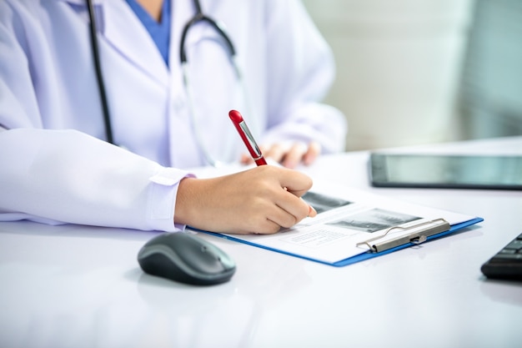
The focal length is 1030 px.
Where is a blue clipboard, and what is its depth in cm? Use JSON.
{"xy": [360, 255], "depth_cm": 98.1}
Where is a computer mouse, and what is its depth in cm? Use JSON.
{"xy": [186, 259], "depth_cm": 90.9}
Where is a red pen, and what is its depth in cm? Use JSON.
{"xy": [247, 137], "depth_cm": 108.6}
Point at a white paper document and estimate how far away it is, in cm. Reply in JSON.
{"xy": [346, 223], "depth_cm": 106.5}
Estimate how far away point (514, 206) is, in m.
1.164
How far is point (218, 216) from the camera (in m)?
1.043
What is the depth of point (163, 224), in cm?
105.3
